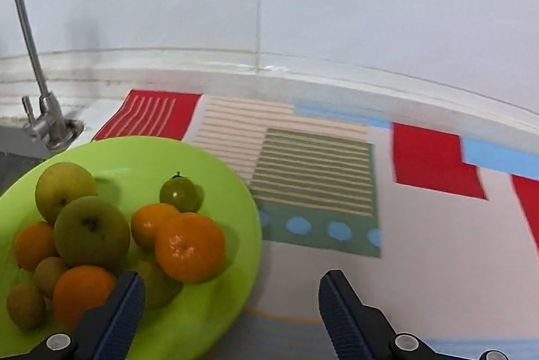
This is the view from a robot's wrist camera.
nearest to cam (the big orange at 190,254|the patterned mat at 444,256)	big orange
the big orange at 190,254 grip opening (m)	0.043
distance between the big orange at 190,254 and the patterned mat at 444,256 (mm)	189
